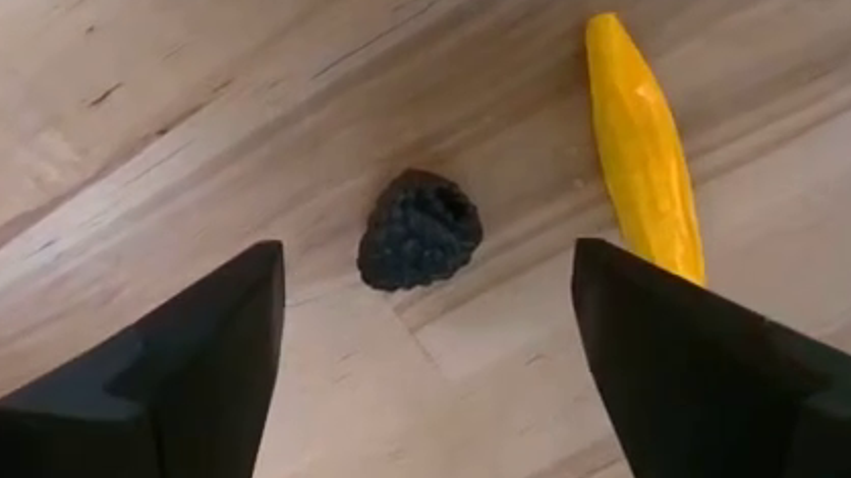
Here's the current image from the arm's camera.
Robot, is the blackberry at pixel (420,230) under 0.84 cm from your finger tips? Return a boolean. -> false
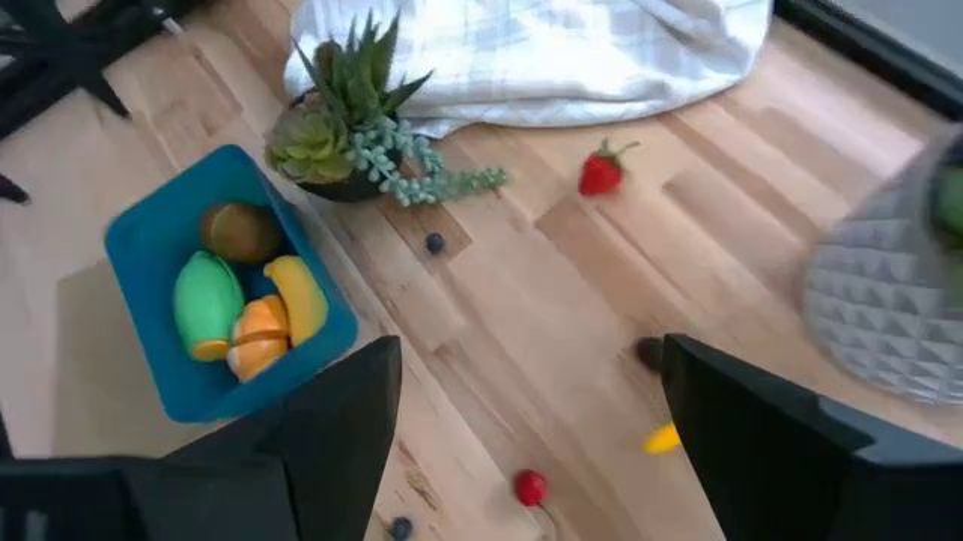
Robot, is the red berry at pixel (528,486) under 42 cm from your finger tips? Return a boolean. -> true
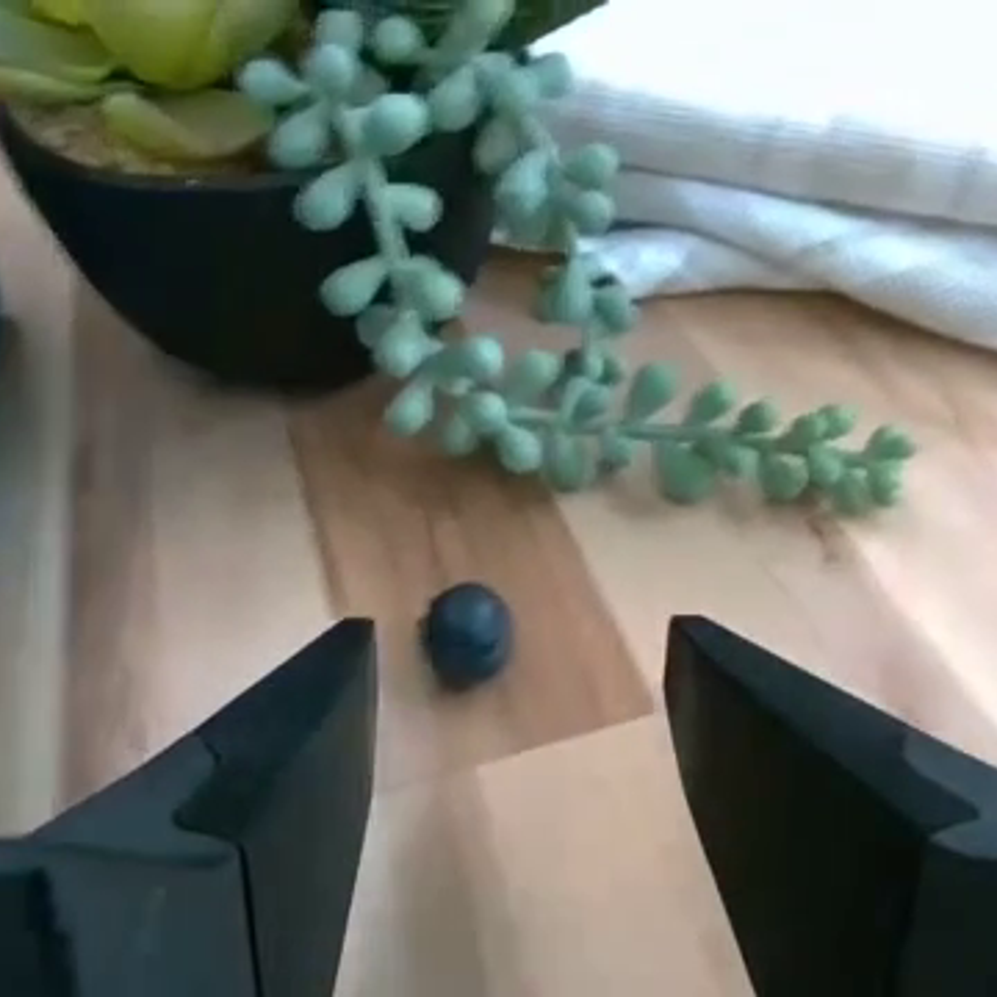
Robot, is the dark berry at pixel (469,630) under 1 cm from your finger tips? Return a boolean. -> false
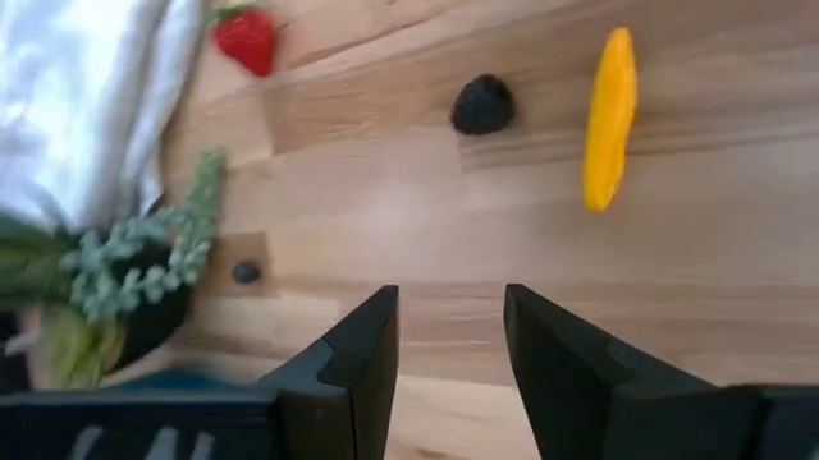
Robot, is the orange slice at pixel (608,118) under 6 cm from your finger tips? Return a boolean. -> false
